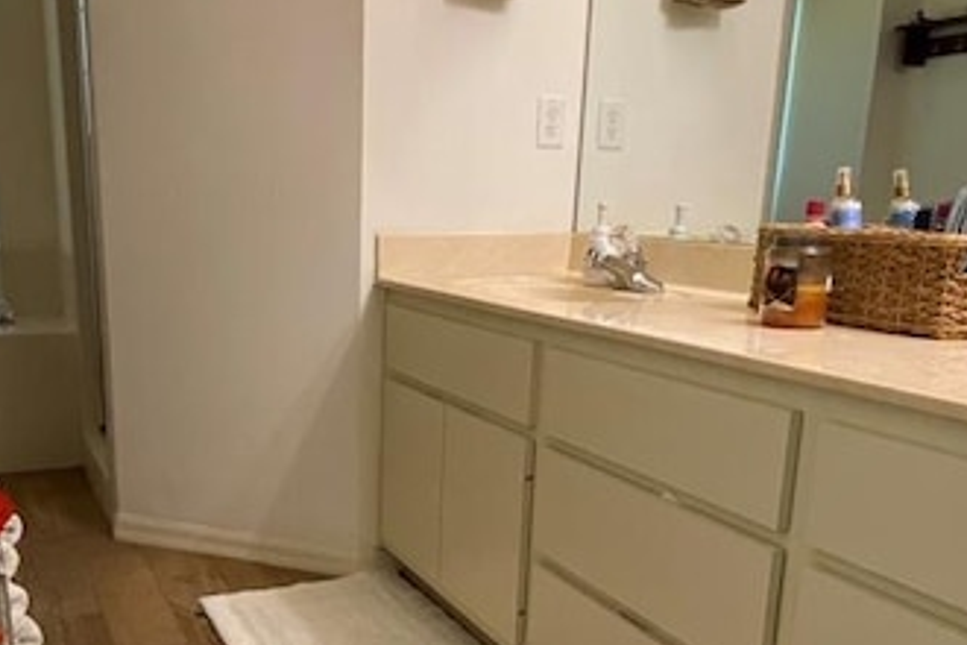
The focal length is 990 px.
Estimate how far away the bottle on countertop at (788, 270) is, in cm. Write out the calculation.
Edge pixels: (792, 226), (792, 329)
Physical size ~ 17.3 cm
Size in pixels = 329 - 226 = 103 px
Depth = focal length * physical size / size in pixels = 990 * 17.3 / 103 = 166.3 cm
